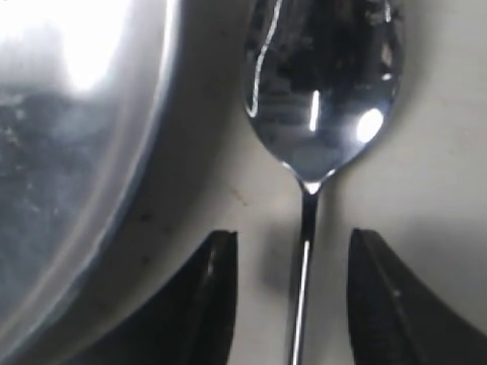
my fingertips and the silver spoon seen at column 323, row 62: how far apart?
Something like 4.9 cm.
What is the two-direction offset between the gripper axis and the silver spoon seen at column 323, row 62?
Shift 0.6 cm right and 4.8 cm up.
